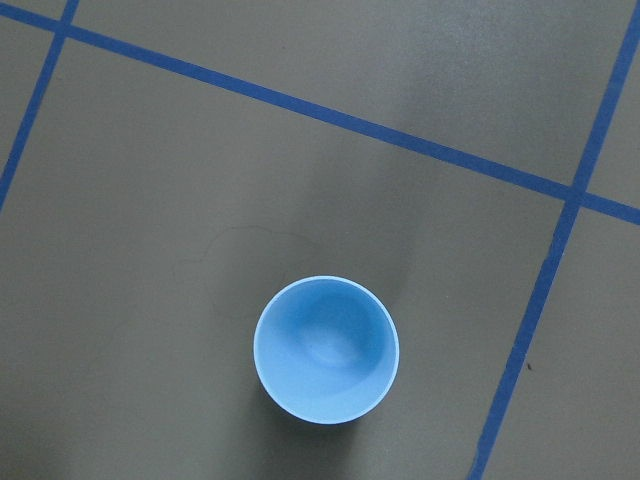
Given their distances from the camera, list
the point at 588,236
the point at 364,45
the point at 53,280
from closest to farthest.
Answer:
the point at 588,236, the point at 364,45, the point at 53,280

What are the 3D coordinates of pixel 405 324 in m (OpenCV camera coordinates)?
(0.059, 0.060, 0.320)

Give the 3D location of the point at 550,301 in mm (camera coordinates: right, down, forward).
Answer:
(154, 42, 309)

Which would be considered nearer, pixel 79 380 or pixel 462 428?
pixel 462 428

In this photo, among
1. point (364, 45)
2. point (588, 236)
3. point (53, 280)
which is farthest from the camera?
point (53, 280)

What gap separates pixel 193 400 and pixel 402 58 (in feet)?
0.94

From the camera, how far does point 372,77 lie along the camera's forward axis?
32.9 cm

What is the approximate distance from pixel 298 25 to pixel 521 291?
24.5cm

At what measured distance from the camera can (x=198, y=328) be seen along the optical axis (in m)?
0.34

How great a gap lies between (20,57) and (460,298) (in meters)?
0.38

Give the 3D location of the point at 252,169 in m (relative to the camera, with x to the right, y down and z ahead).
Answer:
(-0.049, -0.050, 0.337)

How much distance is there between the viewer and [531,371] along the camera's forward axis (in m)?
0.31

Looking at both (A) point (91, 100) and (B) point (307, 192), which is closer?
(B) point (307, 192)

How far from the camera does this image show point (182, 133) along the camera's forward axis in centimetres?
34.4

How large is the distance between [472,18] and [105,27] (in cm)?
27.4

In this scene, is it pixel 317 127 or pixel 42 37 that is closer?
pixel 317 127

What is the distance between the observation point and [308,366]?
31.0cm

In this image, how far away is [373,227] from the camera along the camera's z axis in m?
0.33

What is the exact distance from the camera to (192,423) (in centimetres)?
33.5

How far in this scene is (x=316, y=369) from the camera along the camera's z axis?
0.31 meters

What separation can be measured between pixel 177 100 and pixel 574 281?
30.9cm

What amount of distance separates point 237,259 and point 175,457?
0.15 m

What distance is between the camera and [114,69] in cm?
35.2
